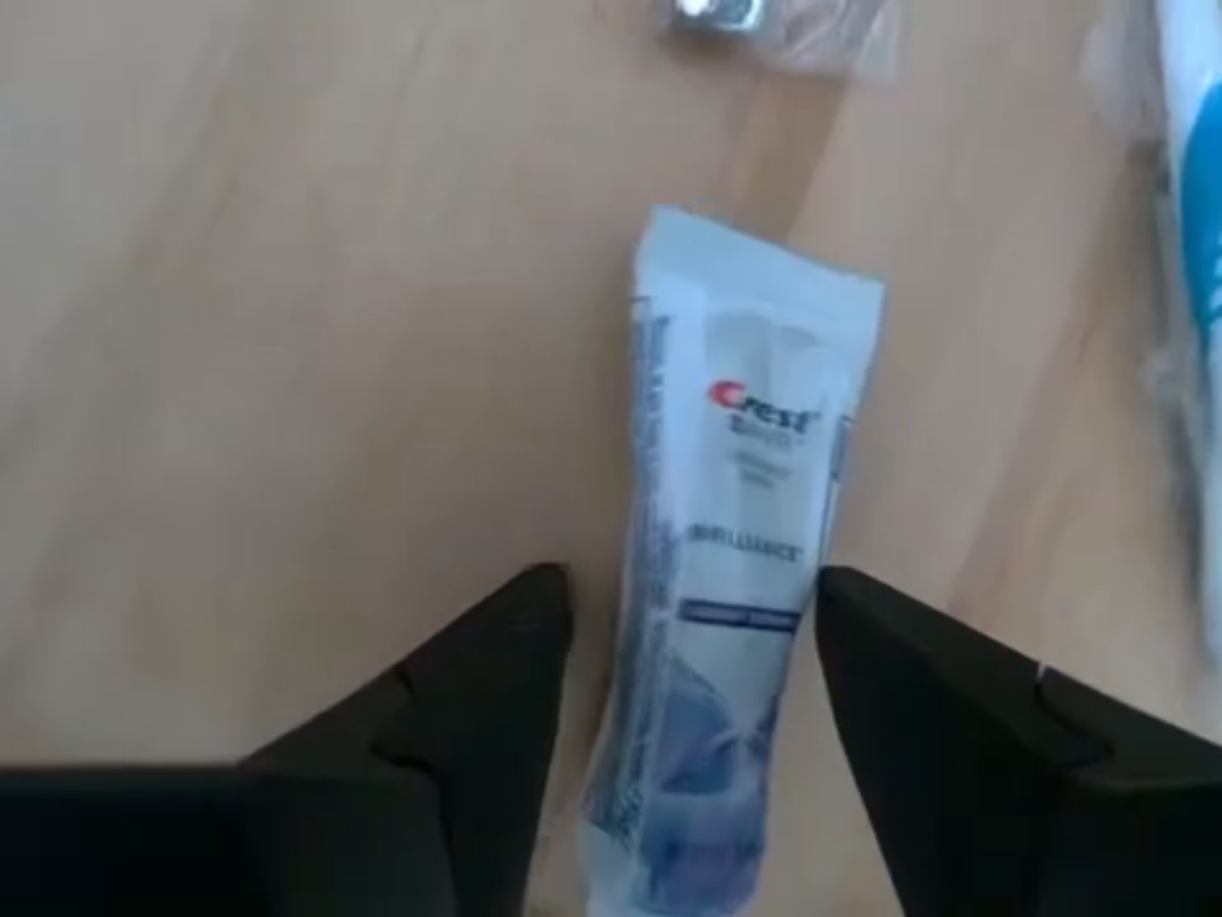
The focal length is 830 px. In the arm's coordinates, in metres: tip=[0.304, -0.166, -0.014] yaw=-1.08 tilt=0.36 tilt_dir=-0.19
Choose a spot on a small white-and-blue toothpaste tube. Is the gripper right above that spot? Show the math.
Small white-and-blue toothpaste tube: at (726, 638)
Going straight down, the gripper lands at: (693, 609)
Offset right in the image ≈ -0.002 m
Offset up in the image ≈ 0.002 m
Image right, in the arm's axes = (cos(yaw), sin(yaw)) = (cos(-1.08), sin(-1.08)) = (0.471, -0.882)
Image up, in the arm's axes = (-sin(yaw), cos(yaw)) = (0.882, 0.471)
Move = offset right × image right + offset up × image up = -0.002 × (0.471, -0.882) + 0.002 × (0.882, 0.471) = (0.001, 0.003) m
Goal = tip + move = (0.304, -0.166) + (0.001, 0.003) = (0.305, -0.163) m
Length of the move = √(0.001² + 0.003²) = 0.003 m
Lined up (within 0.02 m)? 0.003 < 0.02, so yes
